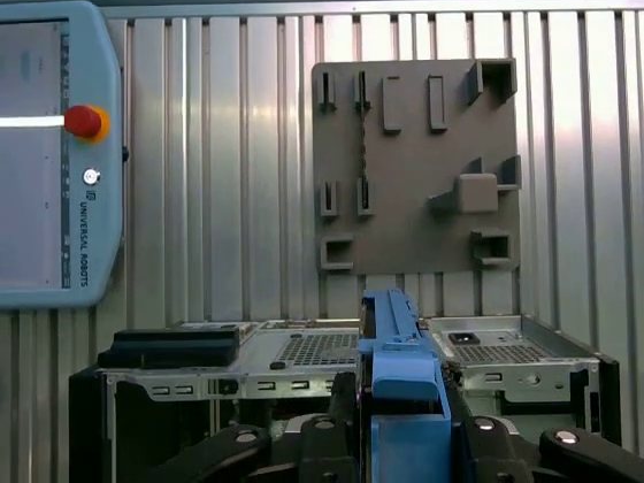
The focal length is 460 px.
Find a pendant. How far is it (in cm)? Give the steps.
Pixel: (56, 254)
Edges: (61, 1), (61, 307)
Size in the image = 307 − 1 = 306 px
Physical size ≈ 29.1 cm
Distance from the camera = focal length × physical size ÷ size in the image = 460 × 29.1 ÷ 306 = 43.7 cm
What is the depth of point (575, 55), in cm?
47.6
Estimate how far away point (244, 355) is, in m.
0.334
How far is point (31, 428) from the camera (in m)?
0.461
